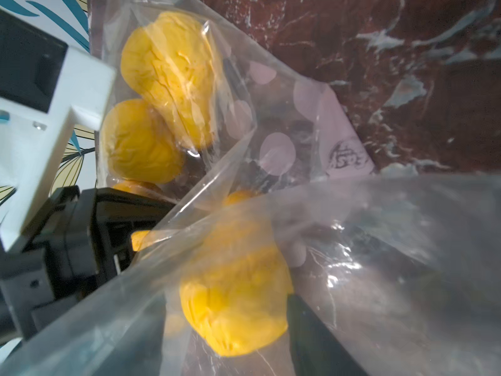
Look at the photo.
The up/down move of the end effector in its own frame that lines it up with the yellow fruit seen at <143, 155> is 35 millimeters up.
The camera sees the yellow fruit seen at <143, 155> at a depth of 161 millimeters.
In the photo, the yellow fruit seen at <143, 155> is found to the left of the gripper.
